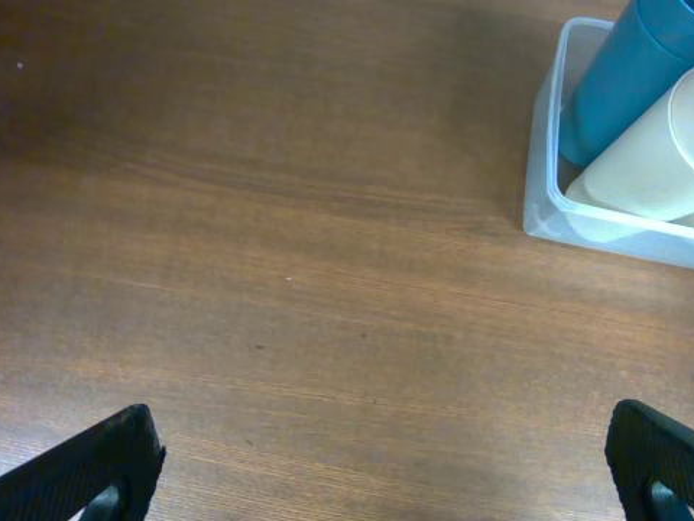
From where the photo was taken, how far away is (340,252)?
43.9cm

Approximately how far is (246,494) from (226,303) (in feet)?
0.520

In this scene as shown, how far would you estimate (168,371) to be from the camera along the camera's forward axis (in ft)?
1.354

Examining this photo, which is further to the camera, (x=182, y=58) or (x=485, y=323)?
(x=182, y=58)

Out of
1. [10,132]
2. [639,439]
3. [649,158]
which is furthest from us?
[10,132]

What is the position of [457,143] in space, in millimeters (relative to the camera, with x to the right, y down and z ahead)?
(113, -118, 469)

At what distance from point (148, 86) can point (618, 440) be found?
0.527 m

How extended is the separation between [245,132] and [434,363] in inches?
11.43

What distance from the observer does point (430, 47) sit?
0.505 meters

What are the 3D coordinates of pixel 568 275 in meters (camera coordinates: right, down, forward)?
(0.210, 0.014, 0.426)

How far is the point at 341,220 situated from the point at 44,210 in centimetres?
27.6

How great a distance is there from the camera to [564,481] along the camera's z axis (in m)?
0.375

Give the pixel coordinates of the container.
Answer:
(548, 217)

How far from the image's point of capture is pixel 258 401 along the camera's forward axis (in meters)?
0.403

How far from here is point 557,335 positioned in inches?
16.15

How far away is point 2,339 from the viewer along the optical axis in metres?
0.424

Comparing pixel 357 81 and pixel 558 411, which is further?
pixel 357 81

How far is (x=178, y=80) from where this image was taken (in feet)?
1.633
